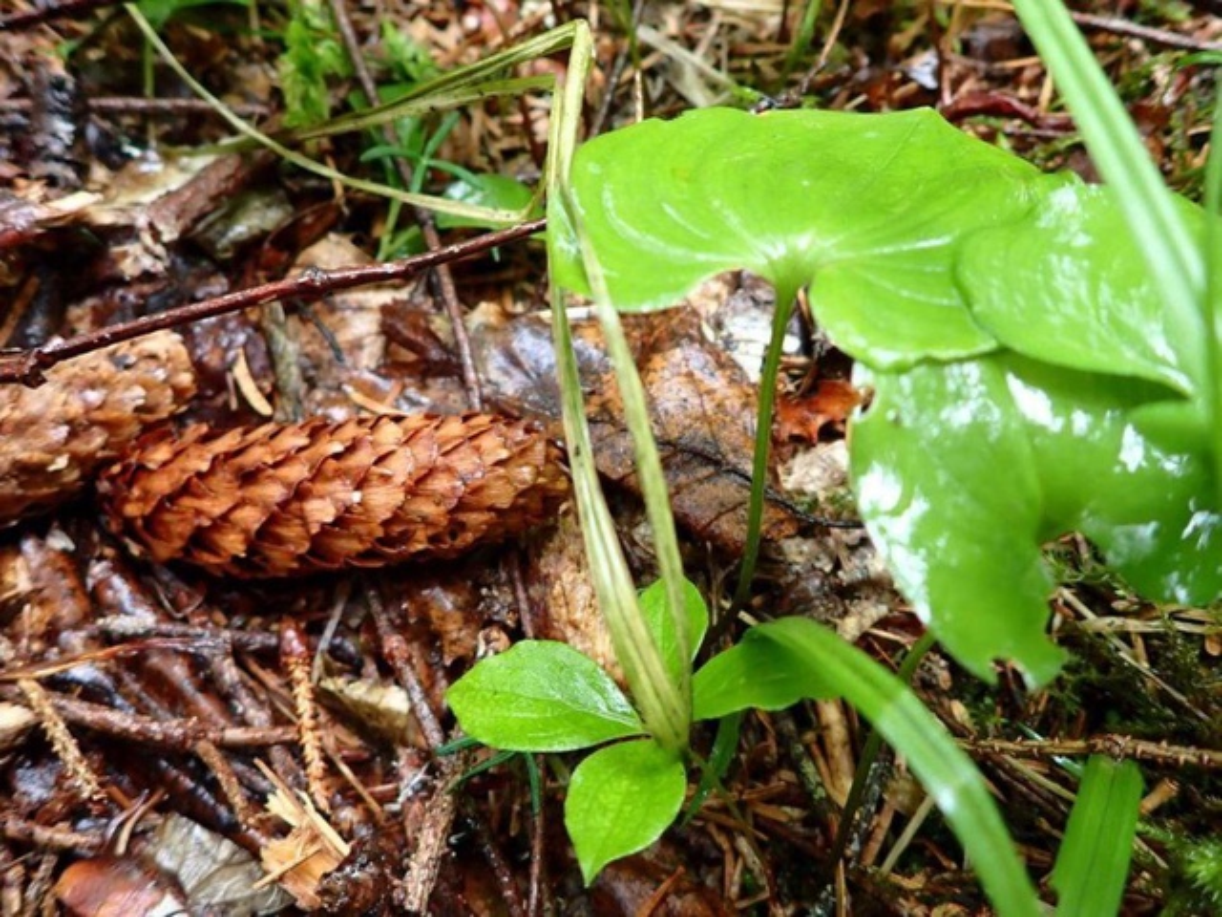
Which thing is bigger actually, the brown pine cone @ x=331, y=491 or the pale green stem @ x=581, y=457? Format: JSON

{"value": "pale green stem"}

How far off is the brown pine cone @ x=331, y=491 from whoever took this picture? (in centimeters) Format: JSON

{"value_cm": 29.2}

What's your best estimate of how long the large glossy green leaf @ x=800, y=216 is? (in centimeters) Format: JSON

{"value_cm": 8.9}

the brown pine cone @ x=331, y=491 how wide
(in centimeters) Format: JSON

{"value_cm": 3.5}

